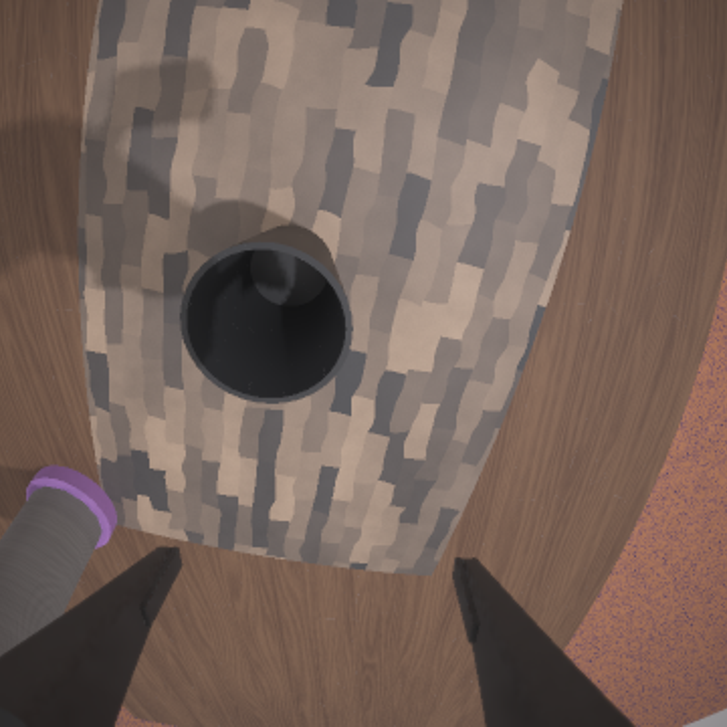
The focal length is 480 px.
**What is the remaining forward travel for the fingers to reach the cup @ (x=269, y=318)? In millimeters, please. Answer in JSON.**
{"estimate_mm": 176}

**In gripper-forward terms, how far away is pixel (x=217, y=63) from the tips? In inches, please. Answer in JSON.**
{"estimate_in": 6.4}

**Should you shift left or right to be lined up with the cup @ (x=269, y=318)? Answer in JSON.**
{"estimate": "left"}

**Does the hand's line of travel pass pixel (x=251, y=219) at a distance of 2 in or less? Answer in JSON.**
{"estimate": false}

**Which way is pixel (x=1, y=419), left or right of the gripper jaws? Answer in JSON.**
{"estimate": "left"}

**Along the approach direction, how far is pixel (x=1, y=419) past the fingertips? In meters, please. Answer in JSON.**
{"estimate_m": 0.216}

